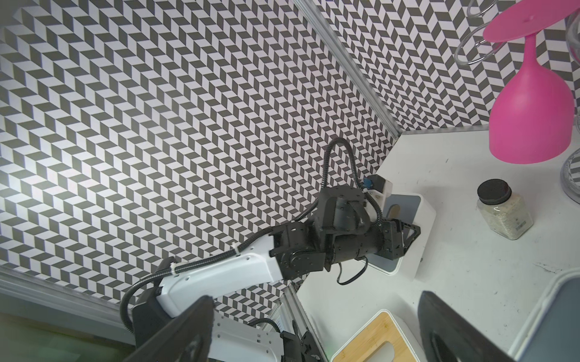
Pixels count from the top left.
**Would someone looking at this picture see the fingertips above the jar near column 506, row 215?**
No

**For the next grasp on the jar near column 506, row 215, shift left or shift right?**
Right

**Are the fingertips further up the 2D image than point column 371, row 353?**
Yes

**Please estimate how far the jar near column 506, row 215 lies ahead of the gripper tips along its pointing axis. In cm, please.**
21.4 cm

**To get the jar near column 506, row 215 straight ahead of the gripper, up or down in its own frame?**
Down

